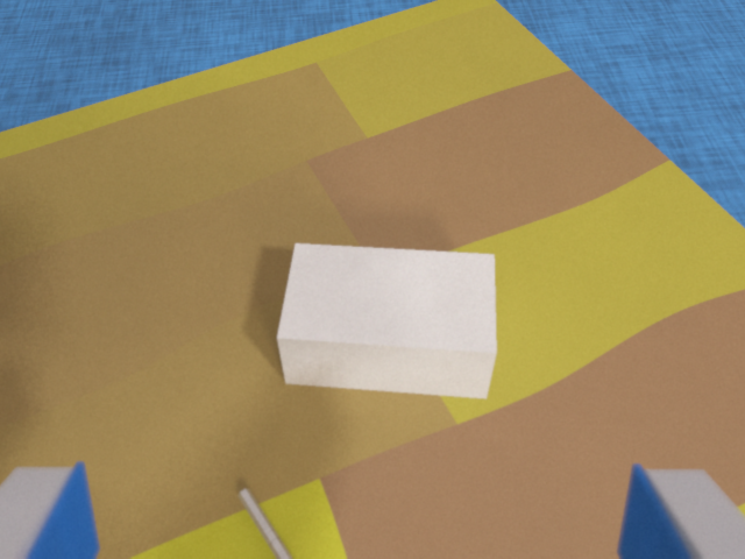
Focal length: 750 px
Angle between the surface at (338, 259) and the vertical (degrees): 90
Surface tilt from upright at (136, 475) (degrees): 90
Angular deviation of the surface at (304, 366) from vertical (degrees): 0
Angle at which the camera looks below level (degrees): 52
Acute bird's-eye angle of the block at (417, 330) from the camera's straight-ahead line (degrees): 85
